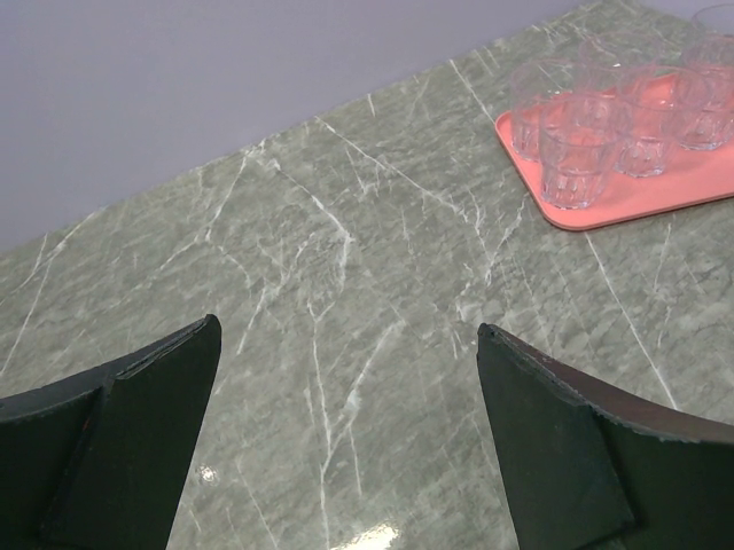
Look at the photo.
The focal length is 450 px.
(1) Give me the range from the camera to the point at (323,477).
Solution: About 363 mm
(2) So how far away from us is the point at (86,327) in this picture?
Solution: About 503 mm
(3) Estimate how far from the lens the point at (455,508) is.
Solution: About 333 mm
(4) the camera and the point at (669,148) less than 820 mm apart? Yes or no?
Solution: Yes
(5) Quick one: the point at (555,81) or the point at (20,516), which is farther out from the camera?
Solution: The point at (555,81)
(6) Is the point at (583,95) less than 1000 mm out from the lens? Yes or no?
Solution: Yes
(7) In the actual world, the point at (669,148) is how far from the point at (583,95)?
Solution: About 142 mm
